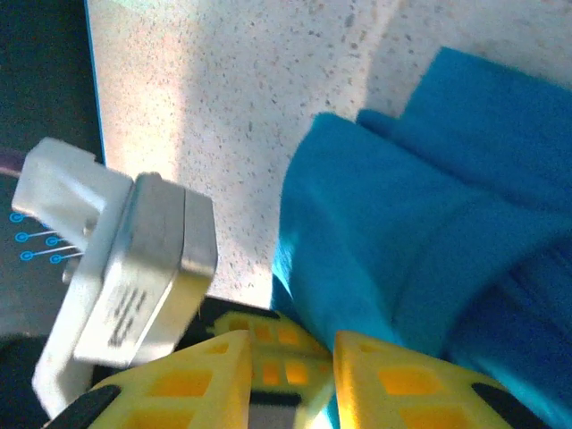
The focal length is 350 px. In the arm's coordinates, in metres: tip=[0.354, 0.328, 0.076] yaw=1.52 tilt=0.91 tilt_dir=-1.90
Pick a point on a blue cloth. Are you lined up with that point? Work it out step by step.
Blue cloth: pixel (425, 219)
Where the gripper would land, going straight down: (424, 282)
Error right in the picture: about 0.018 m
Error up in the picture: about 0.033 m
Picture right, in the arm's axes = (cos(yaw), sin(yaw)) = (cos(1.52), sin(1.52)) = (0.051, 0.999)
Picture up, in the arm's axes = (-sin(yaw), cos(yaw)) = (-0.999, 0.051)
Move = error right * picture right + error up * picture up = 0.018 * (0.051, 0.999) + 0.033 * (-0.999, 0.051) = (-0.032, 0.020) m
Goal = tip + move = (0.354, 0.328) + (-0.032, 0.020) = (0.322, 0.348) m
Length of the move = sqrt((-0.032)^2 + 0.020^2) = 0.038 m
Lined up (within 0.02 m)? 0.038 >= 0.02, so no
